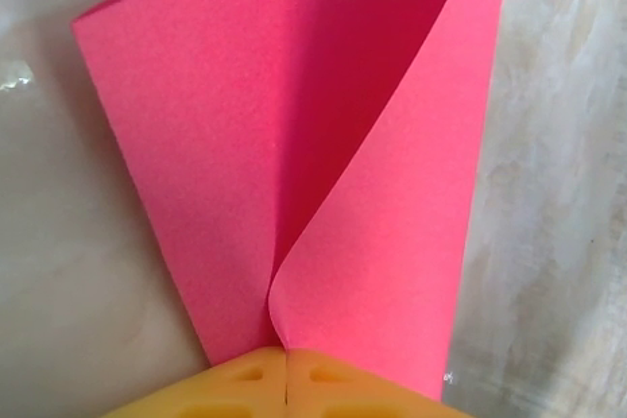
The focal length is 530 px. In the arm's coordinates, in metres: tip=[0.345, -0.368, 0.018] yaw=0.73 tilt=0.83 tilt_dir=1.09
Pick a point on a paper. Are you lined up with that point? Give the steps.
Paper: at (266, 135)
Going straight down, the gripper lands at: (281, 370)
Gap right in the image ≈ -0.009 m
Gap up in the image ≈ 0.044 m
Image right, in the arm's axes = (cos(yaw), sin(yaw)) = (cos(0.73), sin(0.73)) = (0.745, 0.667)
Image up, in the arm's axes = (-sin(yaw), cos(yaw)) = (-0.667, 0.745)
Move = gap right × image right + gap up × image up = -0.009 × (0.745, 0.667) + 0.044 × (-0.667, 0.745) = (-0.036, 0.027) m
New position = tip + move = (0.345, -0.368) + (-0.036, 0.027) = (0.309, -0.341) m
Length of the move = √((-0.036)² + 0.027²) = 0.045 m
Lined up (within 0.02 m)? 0.045 ≥ 0.02, so no
